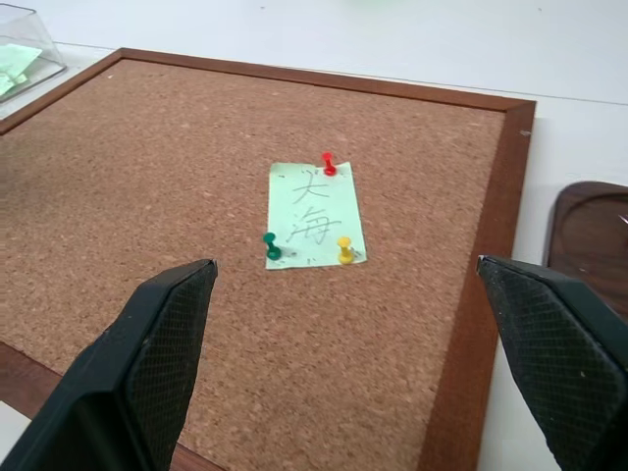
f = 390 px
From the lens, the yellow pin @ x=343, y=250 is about 18.3 centimetres away.
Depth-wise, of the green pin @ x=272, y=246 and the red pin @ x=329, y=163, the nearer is the green pin.
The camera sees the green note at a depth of 21.2 centimetres.
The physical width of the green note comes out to 5.0 centimetres.
